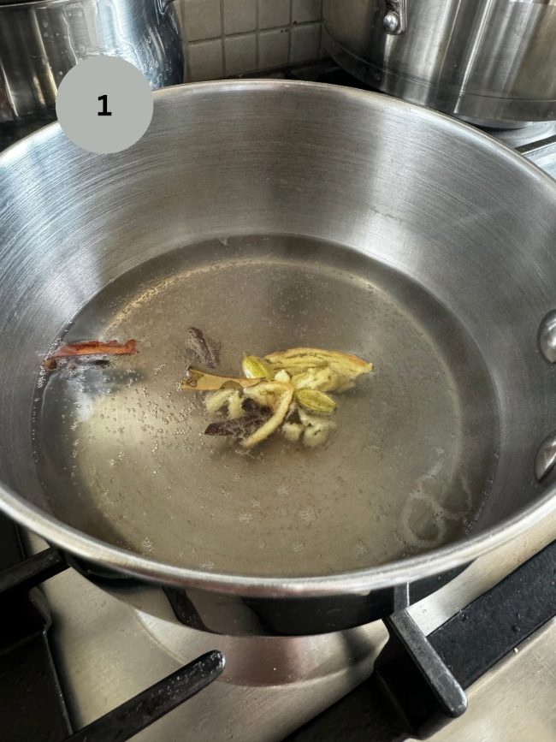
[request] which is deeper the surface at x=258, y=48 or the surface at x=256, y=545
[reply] The surface at x=258, y=48.
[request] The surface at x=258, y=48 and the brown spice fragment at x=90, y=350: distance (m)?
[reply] 0.163 meters.
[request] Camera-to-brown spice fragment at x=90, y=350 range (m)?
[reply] 0.285 meters.
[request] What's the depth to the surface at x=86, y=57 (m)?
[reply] 0.252 meters.
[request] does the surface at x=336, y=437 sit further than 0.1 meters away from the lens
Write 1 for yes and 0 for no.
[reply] 1
